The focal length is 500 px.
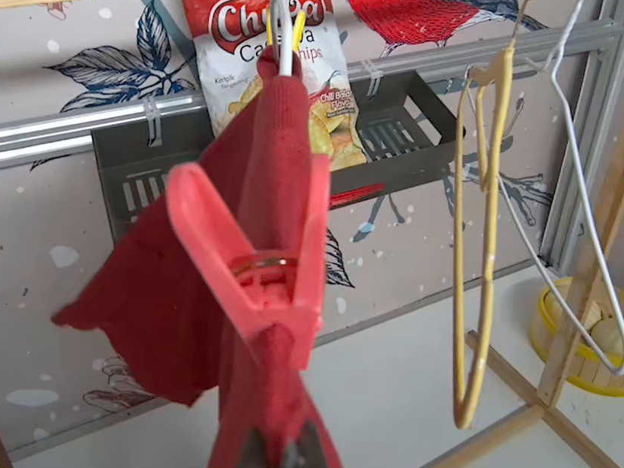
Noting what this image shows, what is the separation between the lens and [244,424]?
93 mm

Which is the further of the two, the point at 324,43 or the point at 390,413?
the point at 390,413

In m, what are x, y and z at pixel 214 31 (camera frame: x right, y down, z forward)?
(-0.104, -0.200, 0.503)

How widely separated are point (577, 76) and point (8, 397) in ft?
3.24

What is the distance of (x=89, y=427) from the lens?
28.46 inches

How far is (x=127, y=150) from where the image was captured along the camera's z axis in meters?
0.52

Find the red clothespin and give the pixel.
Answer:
(244, 266)

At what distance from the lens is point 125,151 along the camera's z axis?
1.712 ft

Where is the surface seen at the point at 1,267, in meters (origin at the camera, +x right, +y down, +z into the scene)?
(-0.374, 0.037, 0.587)

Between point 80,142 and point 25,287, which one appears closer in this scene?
point 80,142

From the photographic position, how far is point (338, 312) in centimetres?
88.8

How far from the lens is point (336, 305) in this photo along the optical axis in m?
0.88

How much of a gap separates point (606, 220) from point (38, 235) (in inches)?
25.20

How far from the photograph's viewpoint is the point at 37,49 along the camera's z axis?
0.48 metres

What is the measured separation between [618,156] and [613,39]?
0.37 meters

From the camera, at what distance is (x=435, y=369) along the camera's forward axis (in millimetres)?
815

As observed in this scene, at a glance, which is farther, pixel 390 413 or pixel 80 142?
pixel 390 413

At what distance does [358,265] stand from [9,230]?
529 millimetres

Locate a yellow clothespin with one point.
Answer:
(297, 37)
